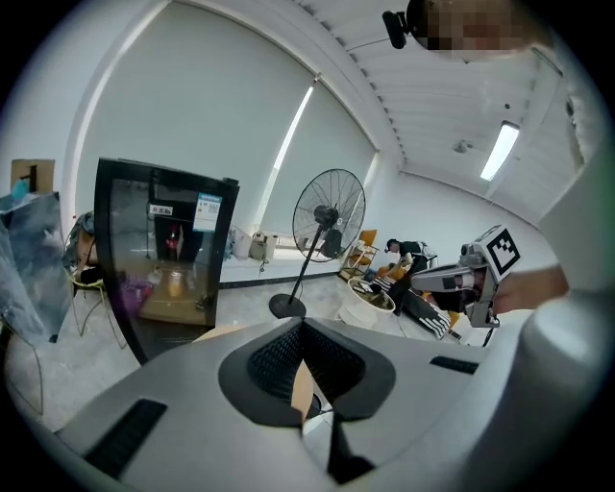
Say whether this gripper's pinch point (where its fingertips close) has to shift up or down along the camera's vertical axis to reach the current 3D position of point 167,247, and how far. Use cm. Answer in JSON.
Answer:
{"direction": "up", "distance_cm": 5.7}

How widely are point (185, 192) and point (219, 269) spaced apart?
0.28 meters

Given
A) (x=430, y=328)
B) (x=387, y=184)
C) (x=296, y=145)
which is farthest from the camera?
(x=387, y=184)

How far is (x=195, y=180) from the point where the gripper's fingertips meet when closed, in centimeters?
41.3

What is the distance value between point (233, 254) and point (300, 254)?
3.293 feet

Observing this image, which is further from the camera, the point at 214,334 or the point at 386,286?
the point at 386,286

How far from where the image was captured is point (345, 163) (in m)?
1.98

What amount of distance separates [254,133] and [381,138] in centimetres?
215.4

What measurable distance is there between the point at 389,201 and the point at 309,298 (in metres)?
2.92

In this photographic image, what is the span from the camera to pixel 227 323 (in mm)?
1049

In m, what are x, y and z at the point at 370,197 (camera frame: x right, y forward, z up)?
(1.224, 2.471, 0.943)

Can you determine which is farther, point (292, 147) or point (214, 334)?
point (292, 147)

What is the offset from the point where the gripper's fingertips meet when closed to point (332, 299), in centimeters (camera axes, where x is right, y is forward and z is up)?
(39.7, 191.0, -67.9)

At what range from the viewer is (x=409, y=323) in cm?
204.7

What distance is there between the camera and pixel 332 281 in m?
2.62

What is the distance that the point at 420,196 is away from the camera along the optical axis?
2.65 meters

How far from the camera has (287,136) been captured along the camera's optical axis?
4.260 ft

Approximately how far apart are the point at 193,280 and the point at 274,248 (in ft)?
3.92

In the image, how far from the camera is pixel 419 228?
2.69 meters

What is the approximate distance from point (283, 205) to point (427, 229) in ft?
9.93

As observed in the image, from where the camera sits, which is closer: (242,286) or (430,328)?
(242,286)

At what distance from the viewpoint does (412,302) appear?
2.22m

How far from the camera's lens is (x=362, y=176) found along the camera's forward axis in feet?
7.83

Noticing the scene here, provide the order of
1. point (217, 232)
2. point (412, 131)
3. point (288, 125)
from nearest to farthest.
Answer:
point (217, 232) → point (288, 125) → point (412, 131)

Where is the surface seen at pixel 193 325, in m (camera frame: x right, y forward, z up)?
(-0.476, 0.500, -0.332)

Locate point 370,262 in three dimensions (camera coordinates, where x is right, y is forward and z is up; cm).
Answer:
(135.8, 282.4, -29.1)

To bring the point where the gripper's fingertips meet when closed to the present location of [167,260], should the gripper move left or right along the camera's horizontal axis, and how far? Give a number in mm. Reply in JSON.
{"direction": "left", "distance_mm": 413}
